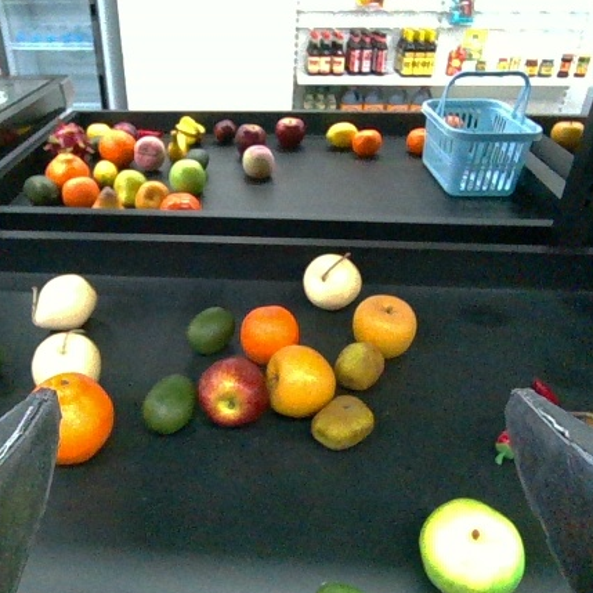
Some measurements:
Teleop here, how wide is the red apple at (231, 389) so I can set the jaws?

Approximately 79 mm.

Estimate the true distance between the red apple at (231, 389) and the lemon at (340, 134).

Approximately 1127 mm.

Order the lemon and the green apple at (473, 552) by distance to the camera: which is closest?

The green apple.

